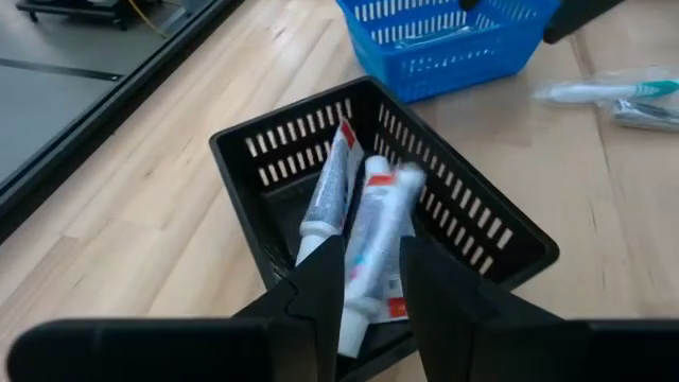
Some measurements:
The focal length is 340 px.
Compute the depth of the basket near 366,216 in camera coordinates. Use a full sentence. From the lens, the basket near 366,216 is about 19.8 centimeters away.
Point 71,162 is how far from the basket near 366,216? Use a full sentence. Taking depth into account, the basket near 366,216 and point 71,162 are 24.1 centimeters apart.
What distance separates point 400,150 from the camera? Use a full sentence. Along the camera's viewing axis, point 400,150 is 21.6 centimeters out.
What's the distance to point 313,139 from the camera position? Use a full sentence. Looking through the camera, point 313,139 is about 23.0 centimeters away.
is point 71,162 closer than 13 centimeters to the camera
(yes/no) No.
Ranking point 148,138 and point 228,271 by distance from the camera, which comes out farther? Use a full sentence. In terms of distance to the camera, between point 148,138 and point 228,271 the larger belongs to point 148,138.
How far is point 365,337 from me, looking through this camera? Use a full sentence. Along the camera's viewing axis, point 365,337 is 17.1 centimeters out.
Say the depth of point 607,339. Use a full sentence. The z-distance from the camera to point 607,339 is 3.5 centimeters.
